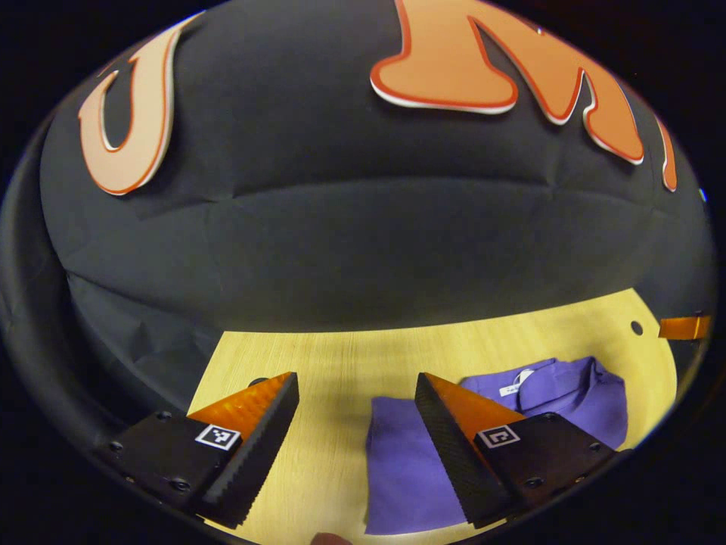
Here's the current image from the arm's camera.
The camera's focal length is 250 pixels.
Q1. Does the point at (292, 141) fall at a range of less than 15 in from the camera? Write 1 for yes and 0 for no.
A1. 1

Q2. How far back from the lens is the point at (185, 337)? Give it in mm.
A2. I'd say 425 mm.

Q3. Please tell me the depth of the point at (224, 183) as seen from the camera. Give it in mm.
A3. It's roughly 196 mm from the lens.

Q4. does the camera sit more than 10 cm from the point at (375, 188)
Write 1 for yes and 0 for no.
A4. 1

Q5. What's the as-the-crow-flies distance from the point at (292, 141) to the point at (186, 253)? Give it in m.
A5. Approximately 0.224 m.

